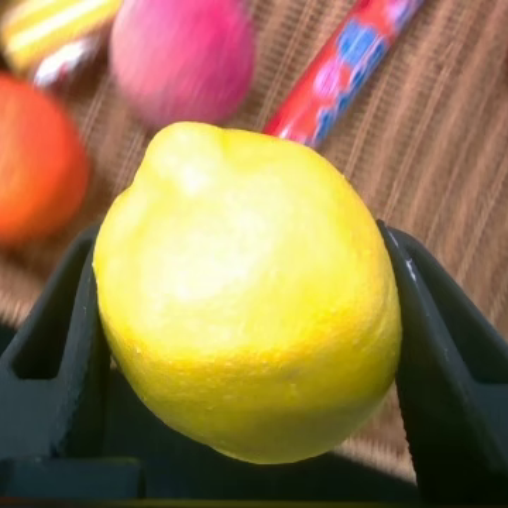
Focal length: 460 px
Operator: the lemon, width
a: 0.05 metres
b: 0.03 metres
c: 0.07 metres
d: 0.02 metres
Robot: c
Operator: Report the depth value at the lemon.
a: 0.13 metres
b: 0.08 metres
c: 0.05 metres
d: 0.21 metres
Robot: b
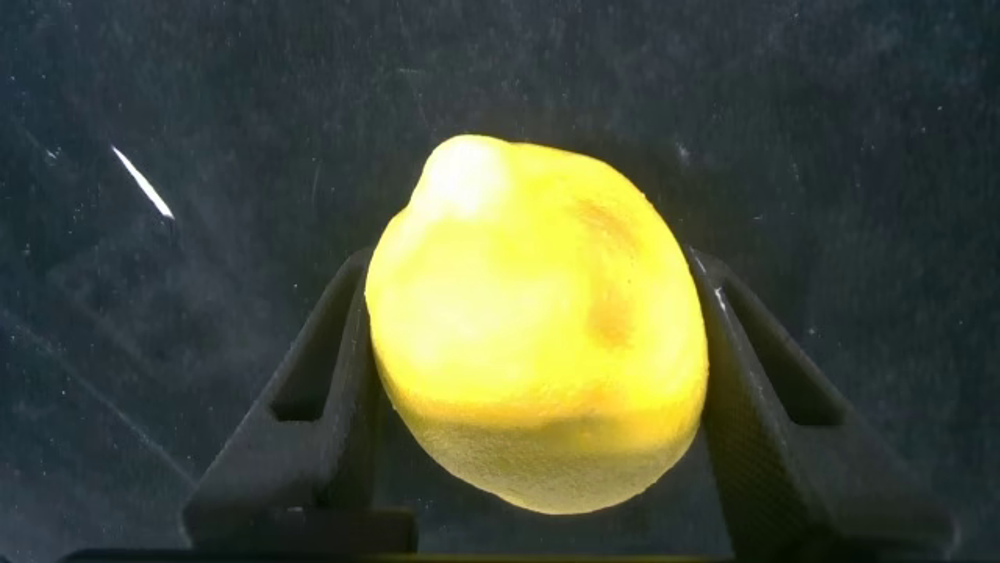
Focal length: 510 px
Operator: Report the depth value at the lemon.
a: 0.08 metres
b: 0.12 metres
Robot: a
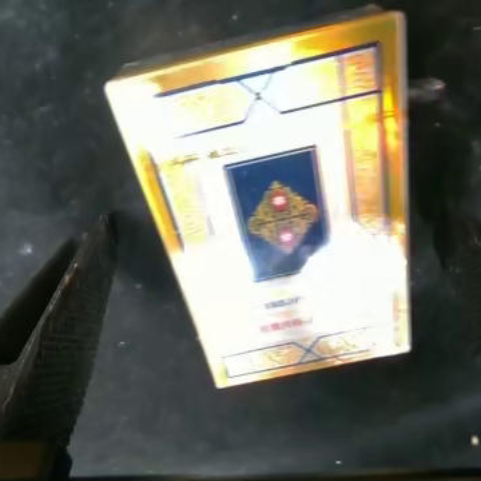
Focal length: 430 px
Operator: Report the depth value at the box.
a: 0.37 metres
b: 0.09 metres
c: 0.18 metres
Robot: b
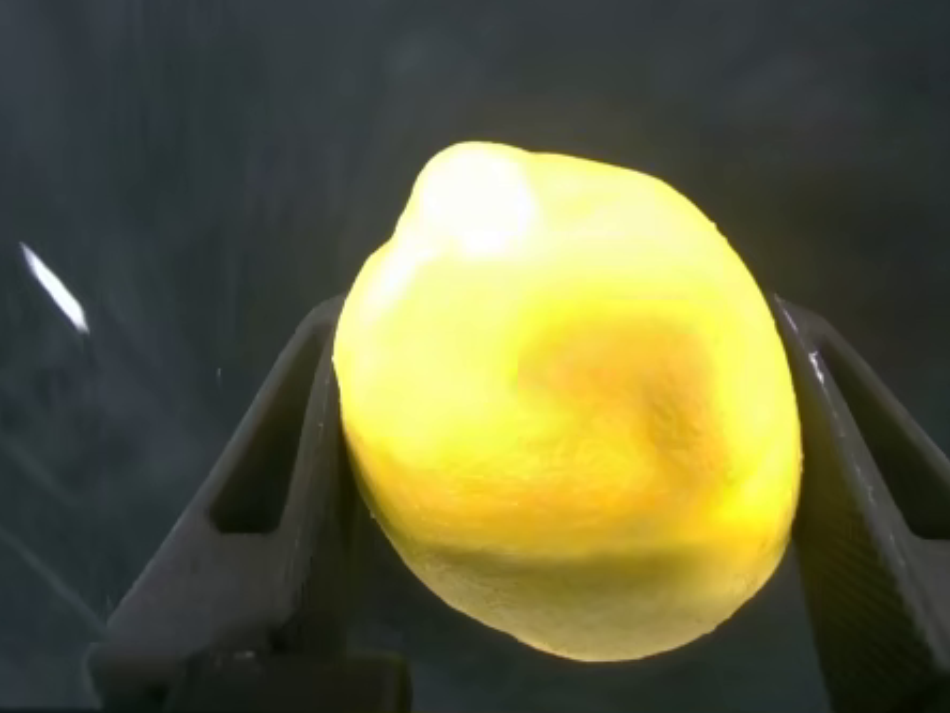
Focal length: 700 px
Operator: Report the depth value at the lemon.
a: 0.08 metres
b: 0.03 metres
c: 0.05 metres
d: 0.14 metres
Robot: a
